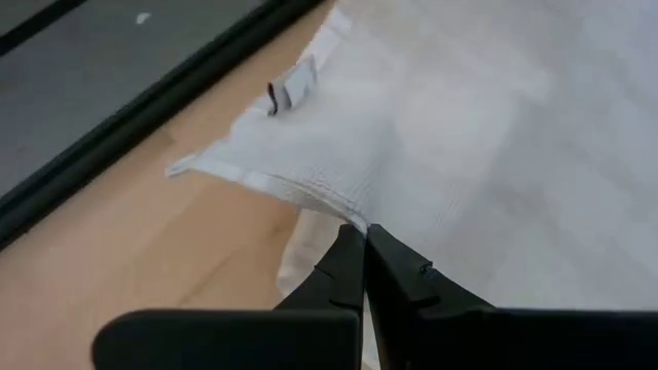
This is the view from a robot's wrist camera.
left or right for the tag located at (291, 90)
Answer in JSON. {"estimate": "left"}
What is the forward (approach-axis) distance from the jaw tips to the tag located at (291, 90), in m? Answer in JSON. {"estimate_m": 0.072}
